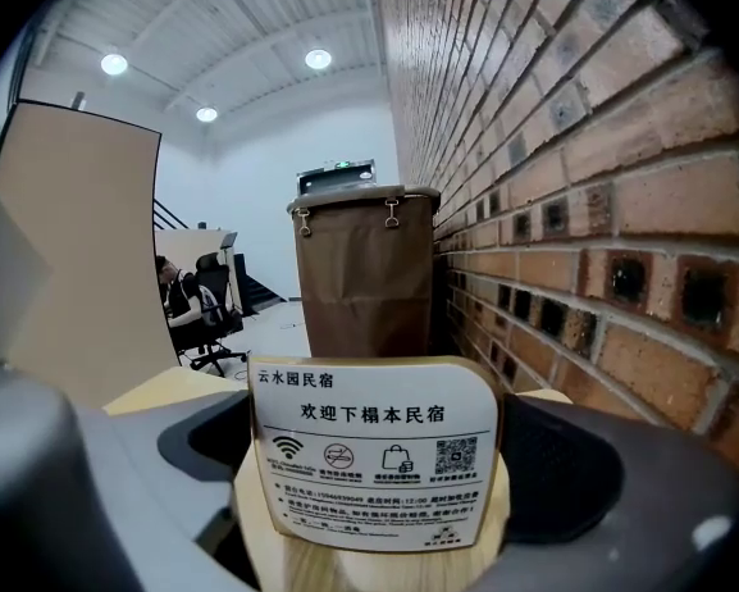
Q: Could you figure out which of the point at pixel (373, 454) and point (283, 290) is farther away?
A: point (283, 290)
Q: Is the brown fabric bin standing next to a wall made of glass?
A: No, the wall is brick.
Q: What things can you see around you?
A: I can see a white sign with Chinese text, a brown fabric bin, a brick wall, a beige panel, ceiling lights and a person by a black office chair.
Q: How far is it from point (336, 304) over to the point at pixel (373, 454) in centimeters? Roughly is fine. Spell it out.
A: forty-eight centimetres
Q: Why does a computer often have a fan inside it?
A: The fan moves air over the hot parts to keep them from overheating.
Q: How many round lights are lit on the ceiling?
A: Three round lights.
